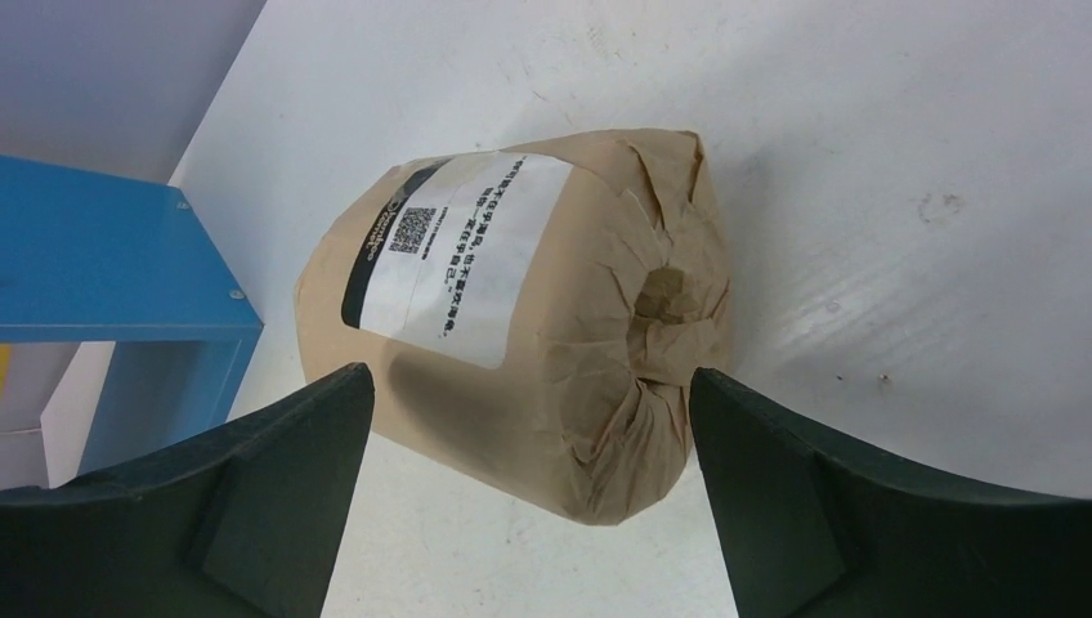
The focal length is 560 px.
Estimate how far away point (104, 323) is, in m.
0.319
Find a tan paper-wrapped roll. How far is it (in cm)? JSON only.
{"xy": [513, 277], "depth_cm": 12.6}
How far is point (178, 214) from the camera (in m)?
0.455
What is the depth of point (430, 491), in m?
0.285
